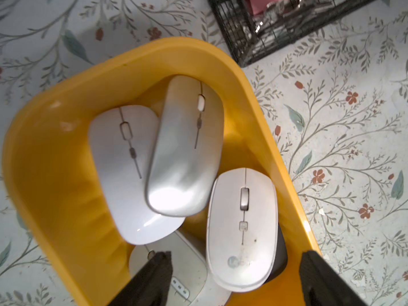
The along-axis distance from the fingertips to the white mouse seen at x=242, y=226 works out to 1.9 inches.
The forward distance from the fingertips along the gripper's pointing direction to the yellow storage box seen at x=46, y=164 is 2.3 inches.
The horizontal and vertical correction to target the yellow storage box seen at x=46, y=164 is 5.3 inches left and 0.7 inches up.
